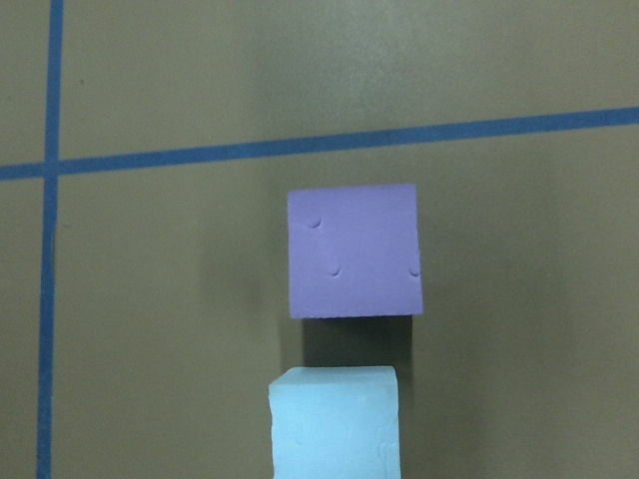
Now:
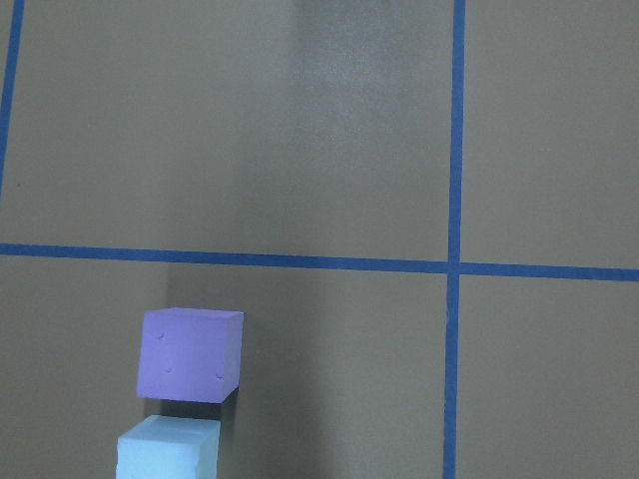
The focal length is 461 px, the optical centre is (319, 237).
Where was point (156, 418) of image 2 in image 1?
[301, 369]
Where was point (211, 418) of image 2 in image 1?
[377, 364]
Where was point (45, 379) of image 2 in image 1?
[138, 332]
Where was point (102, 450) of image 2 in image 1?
[226, 424]
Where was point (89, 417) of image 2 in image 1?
[203, 379]
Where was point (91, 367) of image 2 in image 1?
[199, 309]
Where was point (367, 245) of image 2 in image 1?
[575, 95]
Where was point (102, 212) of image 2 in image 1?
[193, 101]
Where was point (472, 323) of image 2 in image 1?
out of view
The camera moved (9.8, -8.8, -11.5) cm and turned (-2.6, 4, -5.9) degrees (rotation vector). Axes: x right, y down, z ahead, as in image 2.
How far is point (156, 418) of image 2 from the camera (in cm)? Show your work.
Match in image 1: (301, 369)
Lens distortion: small
Corrected for the turn = (301, 369) rotated by (2.6, -4, 5.9) degrees = (257, 343)
Disparity in x = 257 − 156 = 101 px
Pixels from centre = 257 − 319 = -62 px
Depth = (focal length × move right − pixels from centre × move ahead) / disparity = (461 × 9.8 − (-62) × (-11.5)) / 101 = (4517.8 − 713) / 101 = 3804.8 / 101 = 37.7 cm
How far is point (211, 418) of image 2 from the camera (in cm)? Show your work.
Match in image 1: (377, 364)
Lens distortion: small
Corrected for the turn = (377, 364) rotated by (2.6, -4, 5.9) degrees = (332, 345)
Disparity in x = 332 − 211 = 121 px
Pixels from centre = 332 − 319 = 13 px
Depth = (focal length × move right − pixels from centre × move ahead) / disparity = (461 × 9.8 − 13 × (-11.5)) / 121 = (4517.8 − (-149.5)) / 121 = 4667.3 / 121 = 38.6 cm
